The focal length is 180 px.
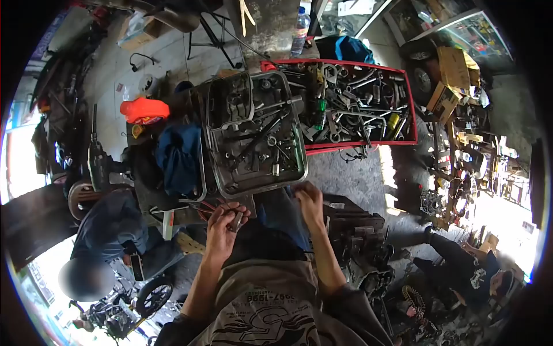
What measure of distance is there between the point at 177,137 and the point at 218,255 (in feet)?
1.229

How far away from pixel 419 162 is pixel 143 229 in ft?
7.384

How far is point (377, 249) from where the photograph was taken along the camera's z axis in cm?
61.5

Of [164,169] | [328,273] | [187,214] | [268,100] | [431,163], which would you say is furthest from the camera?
[431,163]

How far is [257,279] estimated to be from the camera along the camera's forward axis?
374 mm

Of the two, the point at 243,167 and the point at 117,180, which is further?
the point at 117,180

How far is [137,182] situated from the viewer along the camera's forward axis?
56.8 cm

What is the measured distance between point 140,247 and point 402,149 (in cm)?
206.3

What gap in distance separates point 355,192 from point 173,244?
139.1 centimetres

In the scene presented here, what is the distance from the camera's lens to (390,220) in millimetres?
1362

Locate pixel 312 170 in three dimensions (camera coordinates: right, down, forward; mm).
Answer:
(299, -89, 1302)

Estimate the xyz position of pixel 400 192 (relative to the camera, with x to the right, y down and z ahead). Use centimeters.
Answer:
(118.4, 9.2, 132.9)

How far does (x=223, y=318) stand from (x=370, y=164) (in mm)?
1403

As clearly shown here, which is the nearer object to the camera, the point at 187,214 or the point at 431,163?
the point at 187,214

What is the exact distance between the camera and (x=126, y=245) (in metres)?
0.671

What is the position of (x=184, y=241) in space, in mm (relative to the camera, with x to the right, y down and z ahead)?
(-581, 387, 1017)

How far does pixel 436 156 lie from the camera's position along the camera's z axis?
108.2 centimetres

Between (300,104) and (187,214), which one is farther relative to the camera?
(187,214)

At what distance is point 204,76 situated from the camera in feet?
3.247

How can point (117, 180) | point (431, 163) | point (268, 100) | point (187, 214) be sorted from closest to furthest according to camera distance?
1. point (268, 100)
2. point (187, 214)
3. point (117, 180)
4. point (431, 163)

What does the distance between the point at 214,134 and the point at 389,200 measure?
4.900ft

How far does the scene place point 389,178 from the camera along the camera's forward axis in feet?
4.187

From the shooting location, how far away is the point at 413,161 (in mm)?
1241
